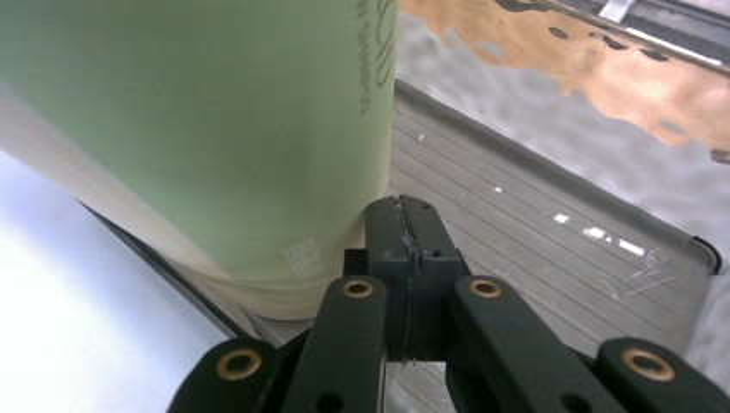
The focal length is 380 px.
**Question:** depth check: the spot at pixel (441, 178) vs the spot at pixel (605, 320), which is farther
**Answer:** spot at pixel (441, 178)

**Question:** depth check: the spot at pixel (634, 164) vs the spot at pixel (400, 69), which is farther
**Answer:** spot at pixel (400, 69)

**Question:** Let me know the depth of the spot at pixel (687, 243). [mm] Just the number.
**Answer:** 169

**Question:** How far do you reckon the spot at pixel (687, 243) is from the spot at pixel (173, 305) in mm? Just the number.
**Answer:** 233

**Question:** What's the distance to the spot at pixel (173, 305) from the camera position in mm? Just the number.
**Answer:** 165

